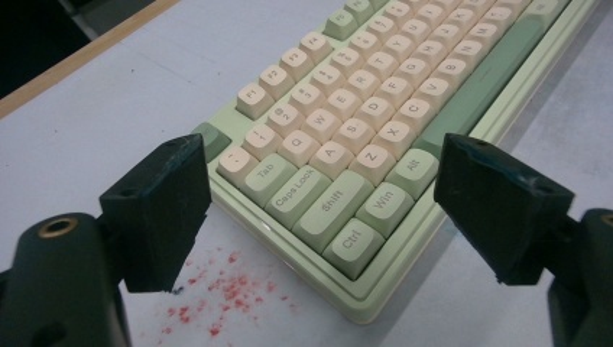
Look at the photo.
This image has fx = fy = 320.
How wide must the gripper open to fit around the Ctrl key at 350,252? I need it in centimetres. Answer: About 2.3 centimetres.
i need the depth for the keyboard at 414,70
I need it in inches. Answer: About 7.1 inches.
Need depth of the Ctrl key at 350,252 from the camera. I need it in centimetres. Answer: About 13.0 centimetres.
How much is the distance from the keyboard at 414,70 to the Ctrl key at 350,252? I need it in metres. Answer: About 0.114 metres.
